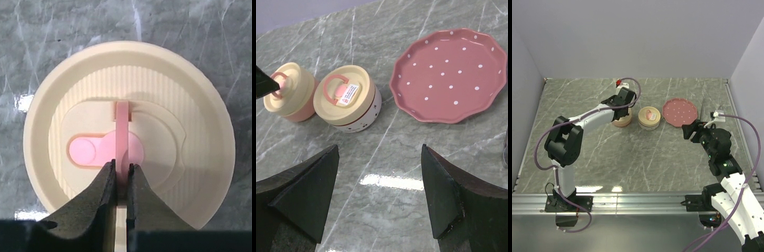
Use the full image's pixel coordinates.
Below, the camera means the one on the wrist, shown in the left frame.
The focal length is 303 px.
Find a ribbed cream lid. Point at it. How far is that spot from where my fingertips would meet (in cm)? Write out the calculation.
Where the fingertips would meet: pixel (124, 169), depth ≈ 14.9 cm
Ribbed cream lid: pixel (146, 113), depth ≈ 15.8 cm
Ahead = object depth - fingertip depth = 15.8 - 14.9 = 0.9 cm
Right of the fingertips ≈ 1.1 cm
Down from the fingertips ≈ -2.9 cm
Straight-line distance = √(ahead² + right² + down²) = √(0.9² + 1.1² + (-2.9)²) = 3.2 cm
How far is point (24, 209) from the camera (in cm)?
24.1
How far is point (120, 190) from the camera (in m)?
0.107
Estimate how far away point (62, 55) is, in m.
0.231
